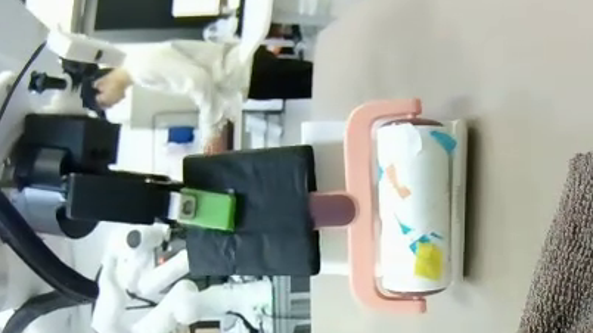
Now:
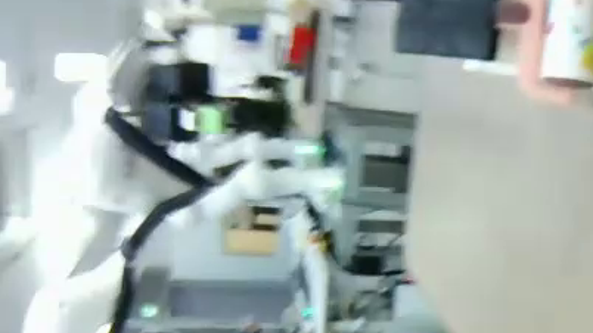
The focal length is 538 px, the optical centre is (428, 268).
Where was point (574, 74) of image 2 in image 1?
[410, 285]
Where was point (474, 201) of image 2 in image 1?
out of view
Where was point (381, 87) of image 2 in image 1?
hidden
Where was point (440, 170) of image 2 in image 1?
[329, 329]
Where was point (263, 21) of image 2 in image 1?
[193, 120]
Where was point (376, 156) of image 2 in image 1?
hidden
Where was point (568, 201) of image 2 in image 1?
out of view
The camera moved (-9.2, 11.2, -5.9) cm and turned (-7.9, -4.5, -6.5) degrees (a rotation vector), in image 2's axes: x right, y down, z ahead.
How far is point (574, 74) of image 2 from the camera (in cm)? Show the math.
Same point in image 1: (410, 285)
Lens distortion: too large to triangulate
Depth by eye ≈ 37.4 cm
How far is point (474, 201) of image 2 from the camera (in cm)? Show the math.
Same point in image 1: out of view, so can't triangulate
Depth by eye ≈ 64.7 cm
